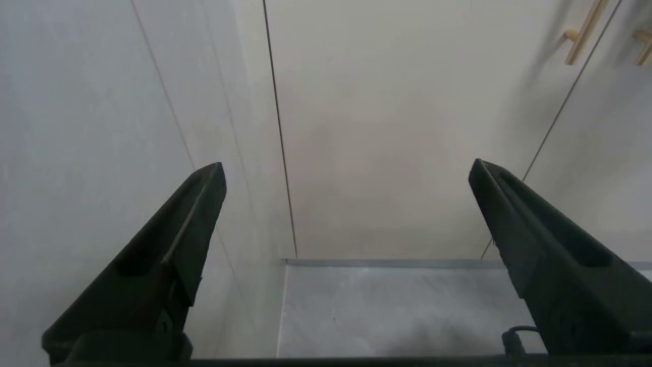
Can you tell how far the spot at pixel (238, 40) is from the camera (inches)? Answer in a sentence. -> The camera's distance to the spot at pixel (238, 40) comes out to 15.2 inches.
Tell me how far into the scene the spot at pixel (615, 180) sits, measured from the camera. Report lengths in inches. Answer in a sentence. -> In camera coordinates, the spot at pixel (615, 180) has a depth of 22.1 inches.
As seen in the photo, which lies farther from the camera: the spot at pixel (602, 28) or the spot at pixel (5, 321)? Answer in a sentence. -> Of the spot at pixel (602, 28) and the spot at pixel (5, 321), the more remote from the camera is the spot at pixel (602, 28).
